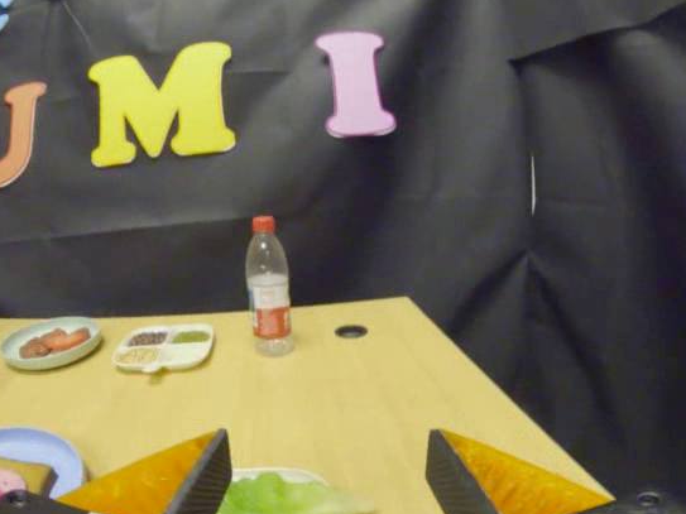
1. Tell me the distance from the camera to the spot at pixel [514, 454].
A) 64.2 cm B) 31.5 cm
B
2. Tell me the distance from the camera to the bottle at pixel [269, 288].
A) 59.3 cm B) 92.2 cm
A
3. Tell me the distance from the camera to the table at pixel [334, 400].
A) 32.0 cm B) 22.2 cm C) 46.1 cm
C
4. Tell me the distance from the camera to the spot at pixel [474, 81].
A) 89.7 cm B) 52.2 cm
A
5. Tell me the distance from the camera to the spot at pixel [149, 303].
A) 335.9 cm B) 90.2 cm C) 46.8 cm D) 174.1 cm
B
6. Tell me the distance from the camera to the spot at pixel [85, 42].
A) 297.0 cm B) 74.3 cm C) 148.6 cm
B
